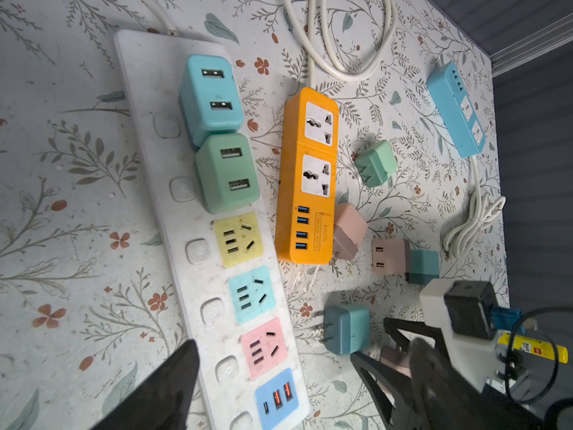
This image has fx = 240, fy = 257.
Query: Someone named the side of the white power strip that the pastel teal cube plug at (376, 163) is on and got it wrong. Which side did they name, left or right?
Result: left
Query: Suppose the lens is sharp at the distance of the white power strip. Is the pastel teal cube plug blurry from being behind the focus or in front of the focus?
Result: behind the focus
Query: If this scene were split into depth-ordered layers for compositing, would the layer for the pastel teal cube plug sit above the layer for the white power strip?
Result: no
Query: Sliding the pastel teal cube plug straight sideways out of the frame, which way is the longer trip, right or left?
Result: left
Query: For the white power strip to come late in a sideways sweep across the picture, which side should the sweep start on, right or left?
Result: right
